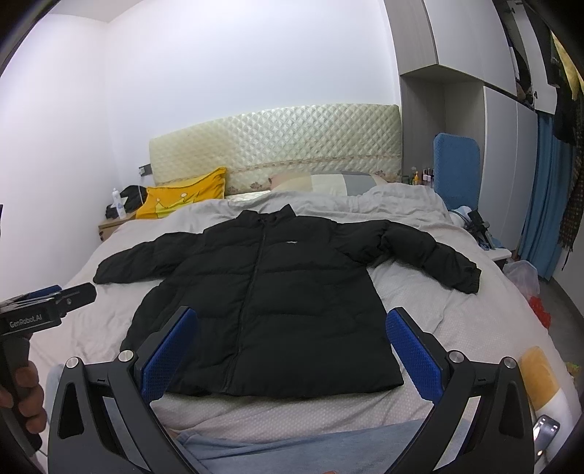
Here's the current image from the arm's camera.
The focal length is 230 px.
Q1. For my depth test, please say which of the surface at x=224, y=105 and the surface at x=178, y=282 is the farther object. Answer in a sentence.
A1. When the surface at x=224, y=105 and the surface at x=178, y=282 are compared by camera distance, the farther is the surface at x=224, y=105.

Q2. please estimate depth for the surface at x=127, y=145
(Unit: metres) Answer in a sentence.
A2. Looking through the camera, the surface at x=127, y=145 is about 1.3 m away.

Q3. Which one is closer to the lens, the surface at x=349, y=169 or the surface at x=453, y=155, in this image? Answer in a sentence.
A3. Depth-wise, of the surface at x=349, y=169 and the surface at x=453, y=155, the nearer is the surface at x=453, y=155.

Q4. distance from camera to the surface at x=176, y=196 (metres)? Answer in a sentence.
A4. The surface at x=176, y=196 appears at a camera distance of 1.3 m.

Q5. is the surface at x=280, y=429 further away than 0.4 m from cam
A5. no

